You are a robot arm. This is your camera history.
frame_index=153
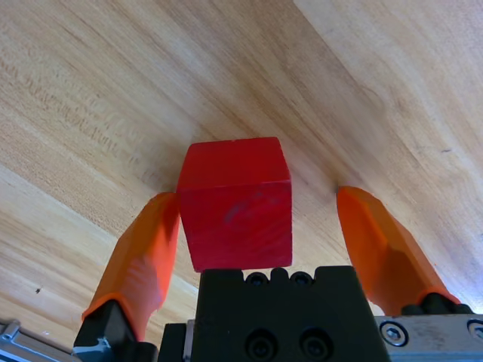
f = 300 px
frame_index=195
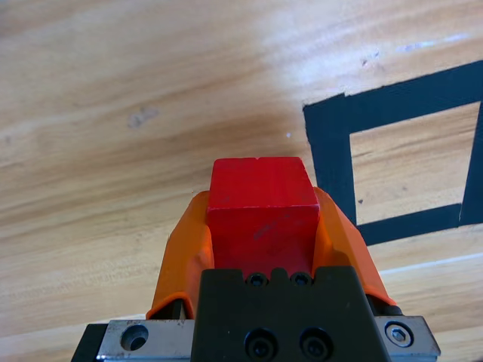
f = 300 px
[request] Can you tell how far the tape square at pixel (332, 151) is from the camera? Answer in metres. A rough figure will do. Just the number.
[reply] 0.15
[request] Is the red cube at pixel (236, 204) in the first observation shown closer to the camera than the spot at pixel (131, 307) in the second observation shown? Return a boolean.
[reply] True
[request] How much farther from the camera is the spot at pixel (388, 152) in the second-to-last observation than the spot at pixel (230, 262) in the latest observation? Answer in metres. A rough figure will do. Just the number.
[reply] 0.02
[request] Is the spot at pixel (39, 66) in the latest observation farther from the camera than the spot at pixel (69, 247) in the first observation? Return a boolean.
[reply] False
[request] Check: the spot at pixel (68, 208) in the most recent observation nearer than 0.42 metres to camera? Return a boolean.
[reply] True
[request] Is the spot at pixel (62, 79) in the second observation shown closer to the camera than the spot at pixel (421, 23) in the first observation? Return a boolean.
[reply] False
